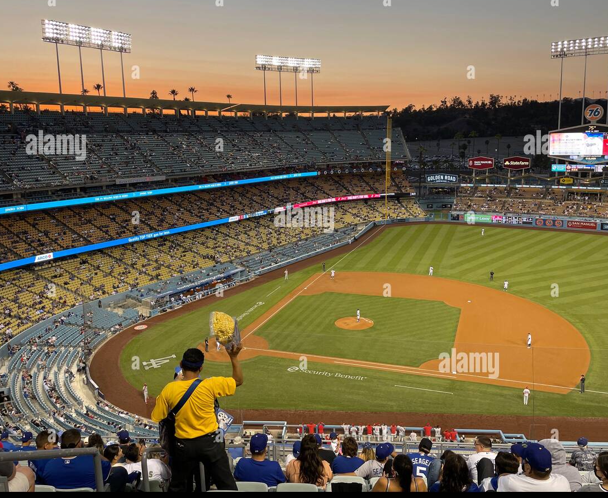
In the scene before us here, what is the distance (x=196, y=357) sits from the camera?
224 inches

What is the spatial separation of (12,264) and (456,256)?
39963mm

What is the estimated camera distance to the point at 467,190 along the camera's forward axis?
78.2 metres

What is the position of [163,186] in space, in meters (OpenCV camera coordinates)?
(-14.80, -6.59, 52.47)

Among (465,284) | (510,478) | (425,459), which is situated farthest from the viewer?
(465,284)

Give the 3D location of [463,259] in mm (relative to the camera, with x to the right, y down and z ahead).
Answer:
(16053, 1062, 50231)

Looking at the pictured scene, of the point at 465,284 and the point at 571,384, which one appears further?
the point at 465,284

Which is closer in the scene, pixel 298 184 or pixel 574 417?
pixel 574 417

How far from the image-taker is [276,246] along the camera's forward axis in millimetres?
54468

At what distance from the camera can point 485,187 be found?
253ft

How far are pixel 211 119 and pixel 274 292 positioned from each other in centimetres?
3565

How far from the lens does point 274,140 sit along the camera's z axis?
70.9 metres

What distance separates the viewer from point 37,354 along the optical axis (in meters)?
28.8

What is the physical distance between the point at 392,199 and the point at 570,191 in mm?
24666

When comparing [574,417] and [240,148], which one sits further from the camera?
[240,148]

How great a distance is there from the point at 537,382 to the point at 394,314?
11.5m

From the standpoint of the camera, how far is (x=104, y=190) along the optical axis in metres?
46.9

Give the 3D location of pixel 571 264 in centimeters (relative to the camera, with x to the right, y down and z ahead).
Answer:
(2510, 141, 4677)

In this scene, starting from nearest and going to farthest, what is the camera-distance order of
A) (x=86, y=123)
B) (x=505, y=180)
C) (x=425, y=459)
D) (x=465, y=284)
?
(x=425, y=459), (x=465, y=284), (x=86, y=123), (x=505, y=180)

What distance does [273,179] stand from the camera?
65.1 m

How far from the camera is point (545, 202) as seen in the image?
6963 cm

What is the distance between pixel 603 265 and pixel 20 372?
4650 centimetres

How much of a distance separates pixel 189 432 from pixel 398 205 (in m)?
71.2
